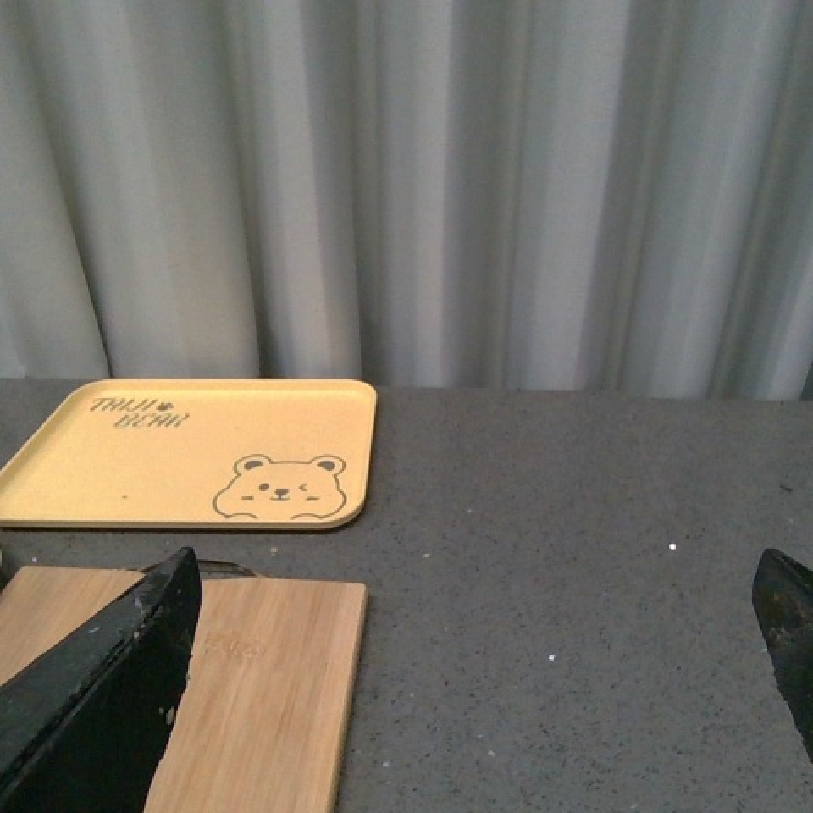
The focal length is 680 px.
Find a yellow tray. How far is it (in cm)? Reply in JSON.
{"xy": [132, 453], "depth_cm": 62.2}
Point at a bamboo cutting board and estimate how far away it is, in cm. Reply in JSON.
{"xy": [258, 735], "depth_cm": 35.2}
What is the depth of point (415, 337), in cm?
72.3
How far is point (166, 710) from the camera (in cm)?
8.8
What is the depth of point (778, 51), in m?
0.552
